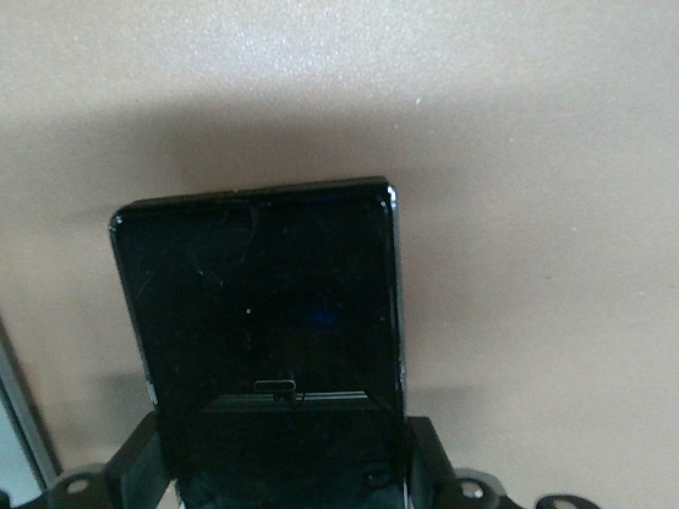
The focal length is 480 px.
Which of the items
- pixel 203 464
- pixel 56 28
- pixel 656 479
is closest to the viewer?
pixel 56 28

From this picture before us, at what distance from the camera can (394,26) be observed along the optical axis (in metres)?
0.119

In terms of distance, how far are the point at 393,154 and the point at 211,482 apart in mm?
110

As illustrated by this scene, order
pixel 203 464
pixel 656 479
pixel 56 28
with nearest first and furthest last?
pixel 56 28
pixel 203 464
pixel 656 479

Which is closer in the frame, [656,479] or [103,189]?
[103,189]

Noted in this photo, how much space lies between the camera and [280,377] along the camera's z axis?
13.0 cm

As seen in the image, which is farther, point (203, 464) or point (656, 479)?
point (656, 479)

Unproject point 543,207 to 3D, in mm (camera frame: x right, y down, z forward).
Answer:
(57, -13, 134)

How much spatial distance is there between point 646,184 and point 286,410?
0.118 m

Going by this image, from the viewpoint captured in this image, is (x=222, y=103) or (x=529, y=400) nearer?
(x=222, y=103)

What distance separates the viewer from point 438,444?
0.130 m

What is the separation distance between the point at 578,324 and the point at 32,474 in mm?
182

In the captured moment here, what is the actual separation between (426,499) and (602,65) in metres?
0.120

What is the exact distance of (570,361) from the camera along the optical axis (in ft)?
0.493

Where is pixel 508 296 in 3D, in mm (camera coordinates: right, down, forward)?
(50, 13, 143)

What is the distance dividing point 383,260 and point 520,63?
0.061 meters

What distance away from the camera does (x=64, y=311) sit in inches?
5.51

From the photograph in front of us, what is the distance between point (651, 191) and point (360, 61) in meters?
0.089

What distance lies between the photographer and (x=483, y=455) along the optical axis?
0.161 metres

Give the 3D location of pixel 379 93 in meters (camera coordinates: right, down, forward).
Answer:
(0.010, -0.042, 0.124)

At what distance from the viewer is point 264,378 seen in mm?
130

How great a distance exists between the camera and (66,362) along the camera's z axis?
0.478 ft

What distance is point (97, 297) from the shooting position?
5.47 inches
